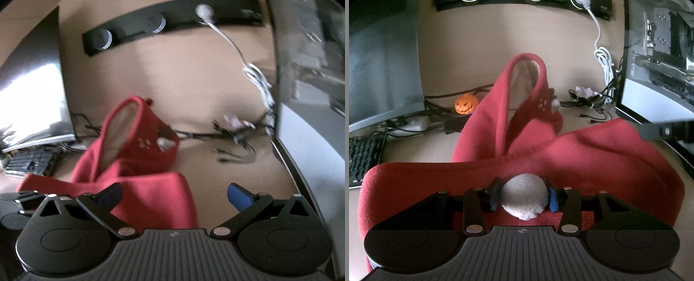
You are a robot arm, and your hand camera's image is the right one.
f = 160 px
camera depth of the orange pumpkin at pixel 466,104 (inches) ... 14.3
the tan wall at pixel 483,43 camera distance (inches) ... 13.2
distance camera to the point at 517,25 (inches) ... 12.7
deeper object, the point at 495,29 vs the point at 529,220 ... point at 495,29
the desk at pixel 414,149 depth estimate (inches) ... 12.2
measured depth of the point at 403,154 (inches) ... 11.7
